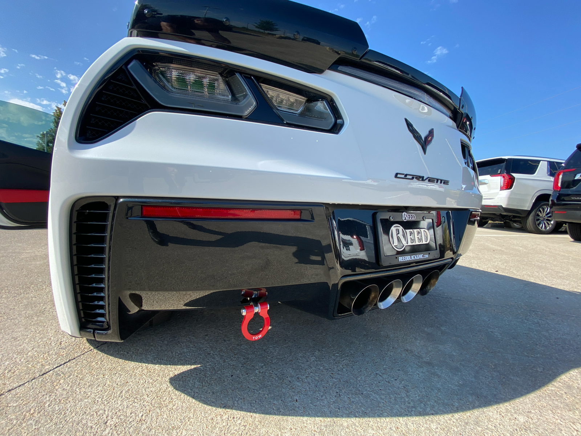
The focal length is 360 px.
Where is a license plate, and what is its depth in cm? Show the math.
Location: (406, 237)
Endpoints: (377, 234), (437, 242)
Size in pixels = sqrt((437 - 377)^2 + (242 - 234)^2) = 61 px
Real size: about 21.4 cm
Distance from the camera = focal length * real size / size in pixels = 360 * 21.4 / 61 = 126.3 cm
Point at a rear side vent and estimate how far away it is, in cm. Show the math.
Location: (92, 259)
Endpoints: (92, 199), (92, 328)
Size in pixels = 328 - 199 = 129 px
Real size: about 36.2 cm
Distance from the camera = focal length * real size / size in pixels = 360 * 36.2 / 129 = 101.0 cm
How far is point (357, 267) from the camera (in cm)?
116.1
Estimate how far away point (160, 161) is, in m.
0.90
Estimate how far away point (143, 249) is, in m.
0.94
